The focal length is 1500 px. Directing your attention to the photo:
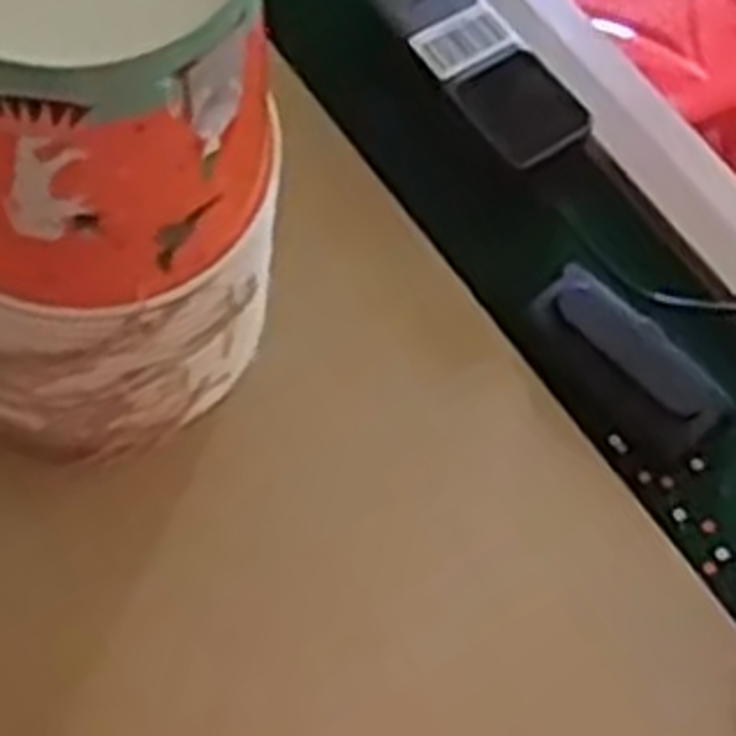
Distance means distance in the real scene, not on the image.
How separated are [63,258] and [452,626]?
0.254 metres

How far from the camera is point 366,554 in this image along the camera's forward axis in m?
0.684

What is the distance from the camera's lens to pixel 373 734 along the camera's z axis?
0.675 m

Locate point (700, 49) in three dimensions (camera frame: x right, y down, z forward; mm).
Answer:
(227, -219, 1040)

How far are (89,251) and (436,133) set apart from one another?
0.263 metres

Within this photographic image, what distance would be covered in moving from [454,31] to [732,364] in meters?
0.214

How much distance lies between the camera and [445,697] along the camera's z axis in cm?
67.4

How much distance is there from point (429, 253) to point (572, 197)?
83 millimetres

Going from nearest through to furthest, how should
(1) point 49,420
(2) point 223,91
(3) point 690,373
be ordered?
(2) point 223,91 → (1) point 49,420 → (3) point 690,373

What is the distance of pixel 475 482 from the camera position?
2.246 feet

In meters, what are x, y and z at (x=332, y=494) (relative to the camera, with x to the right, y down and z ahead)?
(-0.017, 0.057, 0.687)

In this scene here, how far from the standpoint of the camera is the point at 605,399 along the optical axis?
725 millimetres

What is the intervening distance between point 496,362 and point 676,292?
0.109m

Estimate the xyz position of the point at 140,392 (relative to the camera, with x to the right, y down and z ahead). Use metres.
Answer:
(-0.097, 0.010, 0.632)

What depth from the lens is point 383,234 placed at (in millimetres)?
704

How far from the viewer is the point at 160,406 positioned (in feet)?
2.107

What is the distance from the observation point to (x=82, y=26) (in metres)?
0.471

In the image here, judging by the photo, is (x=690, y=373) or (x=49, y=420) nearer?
(x=49, y=420)

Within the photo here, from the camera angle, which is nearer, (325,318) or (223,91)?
(223,91)

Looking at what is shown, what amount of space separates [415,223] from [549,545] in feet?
0.576

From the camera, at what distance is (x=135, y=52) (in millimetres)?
471

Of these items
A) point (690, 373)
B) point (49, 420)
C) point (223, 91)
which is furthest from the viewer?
point (690, 373)

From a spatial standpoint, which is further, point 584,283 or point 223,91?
point 584,283
